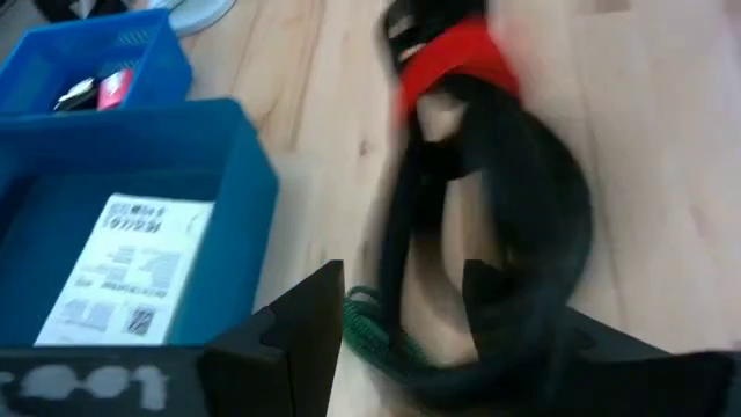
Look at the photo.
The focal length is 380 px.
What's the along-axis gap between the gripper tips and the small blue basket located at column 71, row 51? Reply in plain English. The forward distance from the fingertips along the tool axis to the small blue basket located at column 71, row 51 is 10.6 inches.
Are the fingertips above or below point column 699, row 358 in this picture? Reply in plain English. In the picture, the fingertips are above point column 699, row 358.
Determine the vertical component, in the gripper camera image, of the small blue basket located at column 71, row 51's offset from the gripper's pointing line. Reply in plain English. The gripper's vertical error to the small blue basket located at column 71, row 51, expressed in its own frame, is 3.0 inches up.
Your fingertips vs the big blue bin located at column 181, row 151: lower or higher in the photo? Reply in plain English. In the photo, the fingertips appear lower than the big blue bin located at column 181, row 151.
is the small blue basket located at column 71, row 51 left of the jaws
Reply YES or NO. YES.
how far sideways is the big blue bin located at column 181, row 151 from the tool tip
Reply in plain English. The side-to-side move that centers the gripper on the big blue bin located at column 181, row 151 is 5.8 inches to the left.
